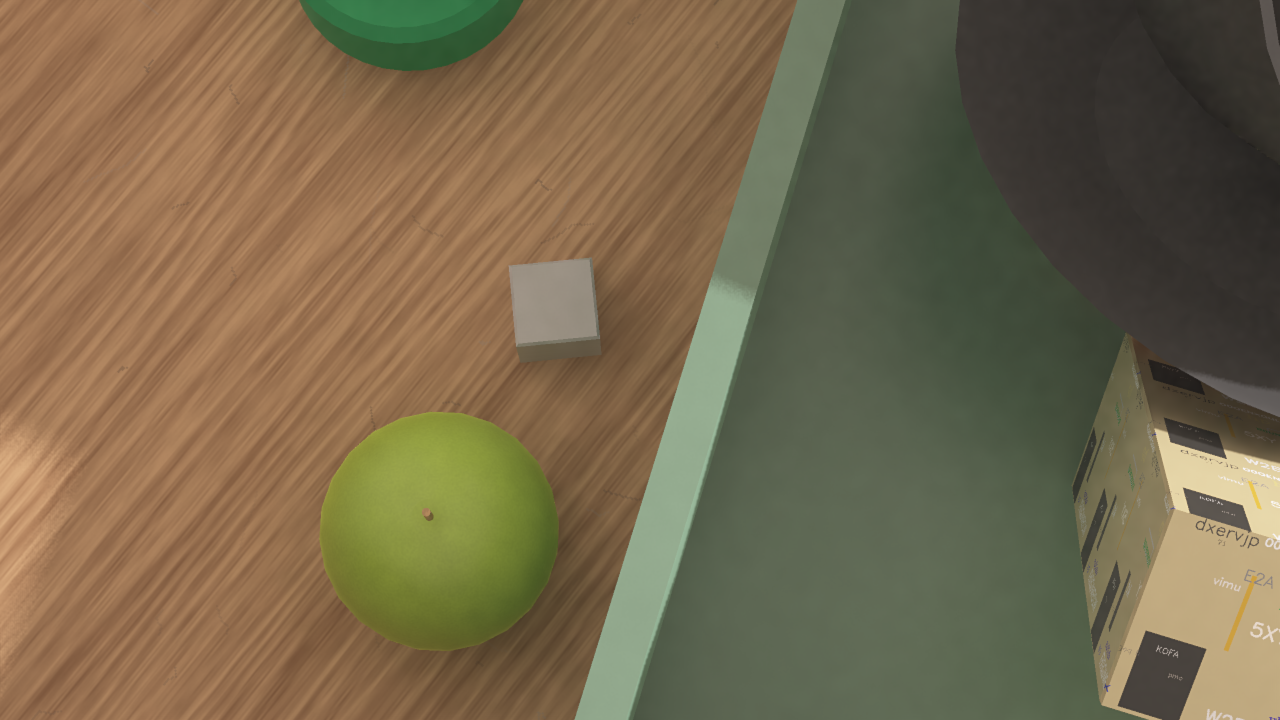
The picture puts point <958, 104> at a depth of 729 millimetres.
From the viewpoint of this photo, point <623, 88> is 734 millimetres away.
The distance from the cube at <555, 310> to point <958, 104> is 156 millimetres.
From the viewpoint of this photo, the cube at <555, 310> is 691 millimetres away.
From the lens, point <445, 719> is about 692 millimetres away.
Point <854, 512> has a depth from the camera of 702 millimetres.
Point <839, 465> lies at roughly 705 millimetres from the camera.
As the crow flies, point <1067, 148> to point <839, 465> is 135 millimetres.
